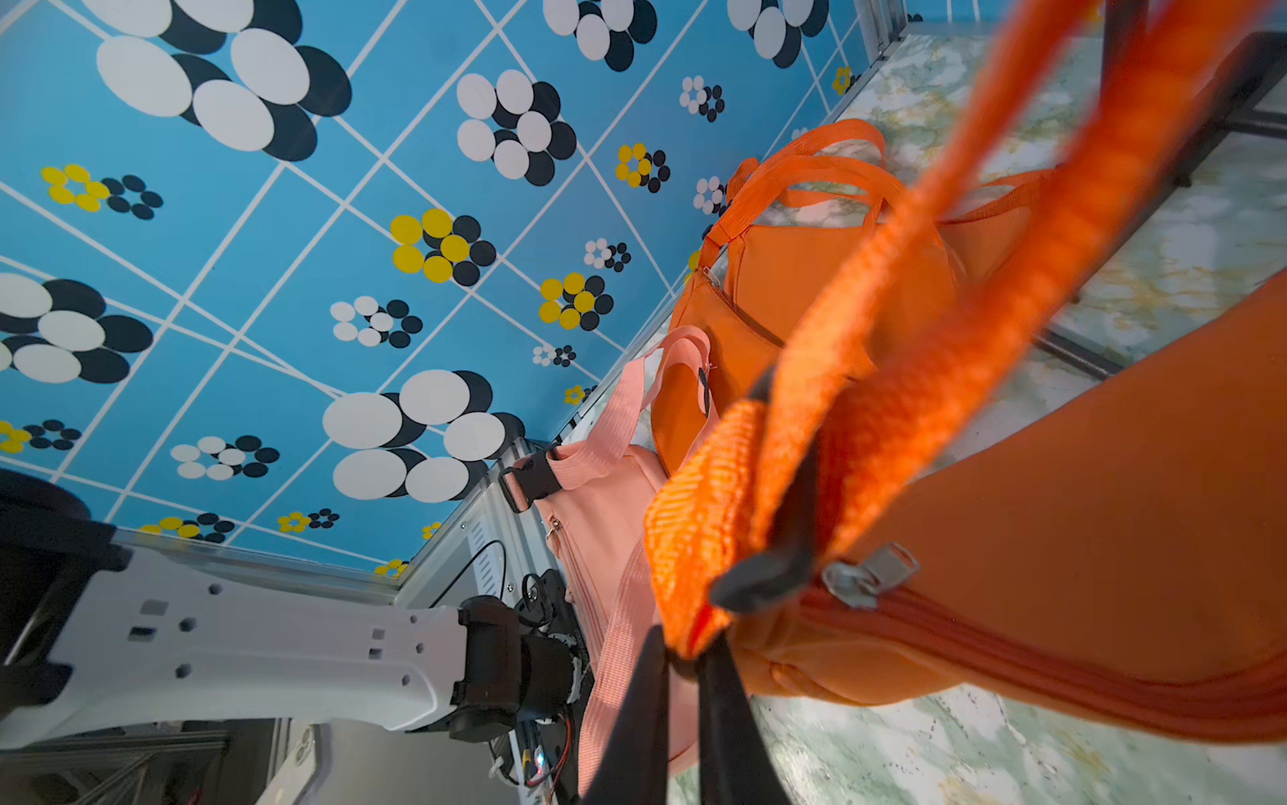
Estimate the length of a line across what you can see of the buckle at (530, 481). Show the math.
Real size ≈ 4.9 cm
Edge pixels: (503, 494), (552, 471)
Size in the image = √((552 − 503)² + (494 − 471)²) = 54 px
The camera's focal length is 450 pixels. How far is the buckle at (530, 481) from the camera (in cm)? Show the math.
Depth = focal length × real size ÷ size in the image = 450 × 4.9 ÷ 54 = 40.8 cm
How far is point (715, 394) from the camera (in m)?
0.460
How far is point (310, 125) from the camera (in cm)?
39.7
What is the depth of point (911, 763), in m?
0.276
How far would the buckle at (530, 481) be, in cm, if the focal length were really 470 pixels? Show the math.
Depth = focal length × real size ÷ size in the image = 470 × 4.9 ÷ 54 = 42.6 cm
